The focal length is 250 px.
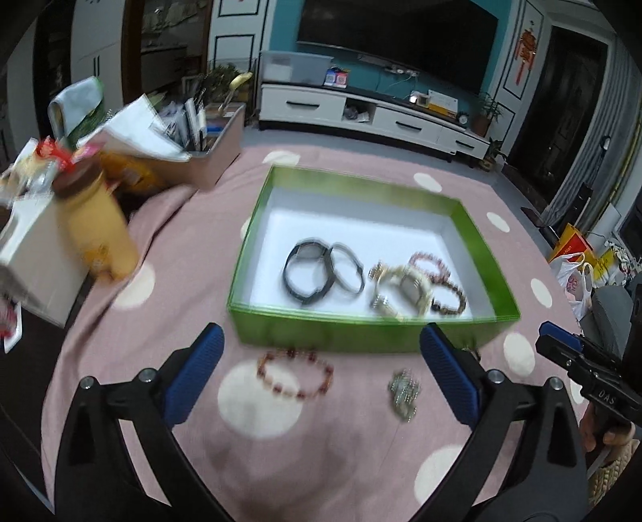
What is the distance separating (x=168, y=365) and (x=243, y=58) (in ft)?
7.041

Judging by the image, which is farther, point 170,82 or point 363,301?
point 170,82

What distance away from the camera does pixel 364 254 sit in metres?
0.315

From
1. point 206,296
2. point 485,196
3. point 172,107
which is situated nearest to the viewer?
point 206,296

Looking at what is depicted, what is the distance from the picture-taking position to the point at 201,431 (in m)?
0.147

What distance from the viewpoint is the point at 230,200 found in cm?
35.0

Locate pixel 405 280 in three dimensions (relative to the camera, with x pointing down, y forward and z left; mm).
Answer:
(29, 264, -94)

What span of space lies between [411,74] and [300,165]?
1936 millimetres

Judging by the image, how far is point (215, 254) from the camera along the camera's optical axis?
0.277 metres

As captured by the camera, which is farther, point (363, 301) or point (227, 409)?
point (363, 301)

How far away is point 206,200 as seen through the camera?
0.341 metres

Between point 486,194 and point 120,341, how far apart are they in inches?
31.40

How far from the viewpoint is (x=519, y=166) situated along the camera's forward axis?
6.907 ft

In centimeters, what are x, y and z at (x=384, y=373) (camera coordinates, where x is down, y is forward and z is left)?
(11.4, 21.2, -6.1)

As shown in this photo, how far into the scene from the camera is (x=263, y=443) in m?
0.153

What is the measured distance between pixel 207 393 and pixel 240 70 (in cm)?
213.1

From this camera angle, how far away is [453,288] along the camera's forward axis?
293 millimetres

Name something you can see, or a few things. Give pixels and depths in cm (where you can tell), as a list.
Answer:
- gold watch (401,291): 27.5 cm
- TV stand (361,112): 169.8 cm
- green box (361,335): 18.5 cm
- thin dark ring (347,271)
- white box (36,257)
- red beaded bracelet (297,371)
